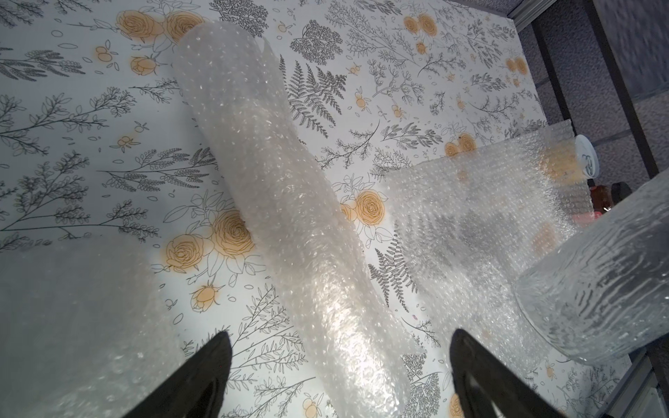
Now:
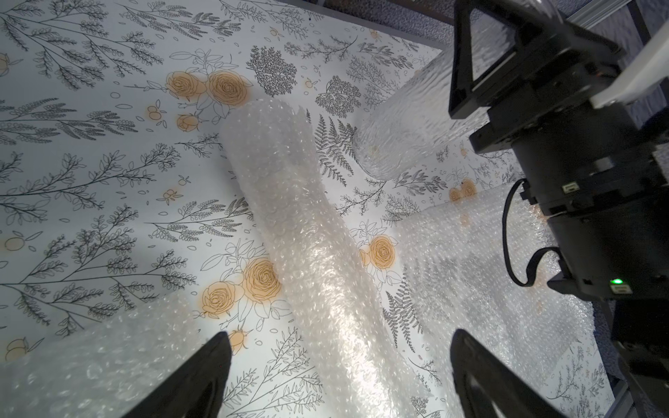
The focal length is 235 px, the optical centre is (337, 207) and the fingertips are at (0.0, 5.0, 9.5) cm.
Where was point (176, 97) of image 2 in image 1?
[129, 38]
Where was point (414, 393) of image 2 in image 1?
[407, 350]
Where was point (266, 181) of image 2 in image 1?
[222, 114]
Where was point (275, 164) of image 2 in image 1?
[231, 93]
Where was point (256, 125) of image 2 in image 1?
[207, 50]
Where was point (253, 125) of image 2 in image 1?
[204, 50]
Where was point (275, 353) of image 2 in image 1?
[251, 309]
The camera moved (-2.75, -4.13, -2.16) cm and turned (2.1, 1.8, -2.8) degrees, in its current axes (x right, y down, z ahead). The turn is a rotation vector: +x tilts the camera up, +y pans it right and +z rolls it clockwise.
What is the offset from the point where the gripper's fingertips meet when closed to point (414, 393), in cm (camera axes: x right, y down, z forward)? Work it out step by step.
Match in image 1: (407, 350)
Lens distortion: small, but non-square pixels can throw off triangulation
Estimated depth ≈ 23.0 cm
Right of the camera ≈ 7.6 cm
Down from the camera ≈ 17.0 cm
From the fingertips = (right, down, depth) − fingertips = (7.6, 17.0, 23.0) − (0.0, 5.0, 9.5) = (7.6, 12.0, 13.5) cm
Between the fingers? no
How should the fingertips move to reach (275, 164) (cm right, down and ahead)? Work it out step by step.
Match in image 1: (231, 93)
Lens distortion: small
With the camera's turn undone = (231, 93) rotated by (-2.1, -1.8, 2.8) degrees = (229, 97)
Shift in y = 97 − 164 = -67 px
Pixels from centre = 97 − 207 = -110 px
Depth = (focal length × move down − pixels from centre × move ahead) / shift = (235 × (-4.13) − (-110) × (-2.16)) / (-67) = (-970.55 − 237.6) / (-67) = -1208.15 / (-67) = 18.0 cm
Right of the camera ≈ -4.8 cm
Down from the camera ≈ -3.1 cm
From the fingertips = (right, down, depth) − fingertips = (-4.8, -3.1, 18.0) − (0.0, 5.0, 9.5) = (-4.8, -8.1, 8.5) cm
Between the fingers? no
